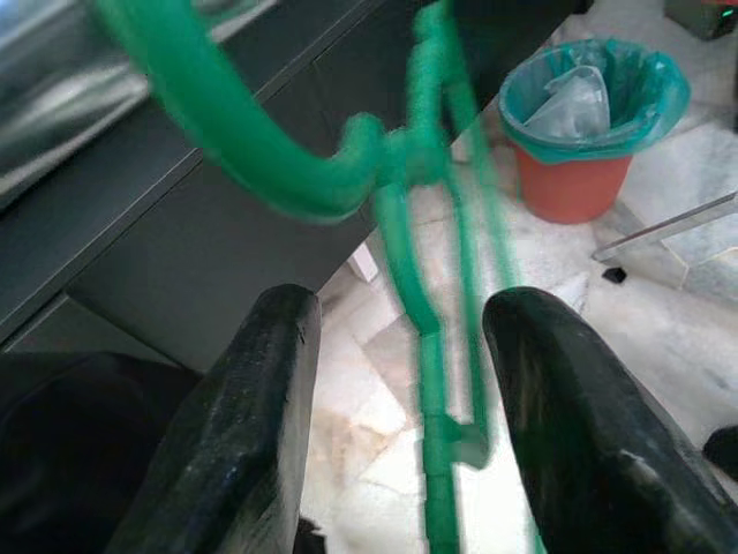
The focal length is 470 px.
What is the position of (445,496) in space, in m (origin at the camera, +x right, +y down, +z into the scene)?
(0.014, 0.043, 0.091)

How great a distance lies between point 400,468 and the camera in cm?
79.0

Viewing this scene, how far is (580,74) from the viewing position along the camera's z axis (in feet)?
2.671

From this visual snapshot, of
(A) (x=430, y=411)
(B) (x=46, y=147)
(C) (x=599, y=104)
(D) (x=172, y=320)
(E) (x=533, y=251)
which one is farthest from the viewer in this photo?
(E) (x=533, y=251)

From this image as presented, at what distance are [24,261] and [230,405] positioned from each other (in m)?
0.543

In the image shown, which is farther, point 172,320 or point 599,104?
point 599,104

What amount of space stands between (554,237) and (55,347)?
83.4 cm

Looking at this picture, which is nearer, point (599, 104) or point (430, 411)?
point (430, 411)

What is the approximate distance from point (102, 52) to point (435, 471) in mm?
86

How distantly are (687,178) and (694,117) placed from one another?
0.563 ft

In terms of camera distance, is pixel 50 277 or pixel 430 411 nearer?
pixel 430 411

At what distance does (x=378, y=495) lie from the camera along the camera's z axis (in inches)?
30.60

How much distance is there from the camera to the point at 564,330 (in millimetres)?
74

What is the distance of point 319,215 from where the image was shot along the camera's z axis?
0.219 ft

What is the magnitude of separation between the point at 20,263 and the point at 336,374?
556 millimetres

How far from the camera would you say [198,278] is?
569 millimetres

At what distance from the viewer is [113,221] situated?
47.0 centimetres

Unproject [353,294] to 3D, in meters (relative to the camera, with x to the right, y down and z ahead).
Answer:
(-0.047, 0.037, 0.992)

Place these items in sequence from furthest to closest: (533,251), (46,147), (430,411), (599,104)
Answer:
(533,251) > (599,104) > (430,411) > (46,147)

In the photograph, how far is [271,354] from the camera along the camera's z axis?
68mm

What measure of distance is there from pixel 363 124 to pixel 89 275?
473mm

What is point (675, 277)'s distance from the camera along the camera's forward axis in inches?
32.62

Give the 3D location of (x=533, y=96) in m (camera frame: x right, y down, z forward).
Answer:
(0.291, -0.335, 0.865)
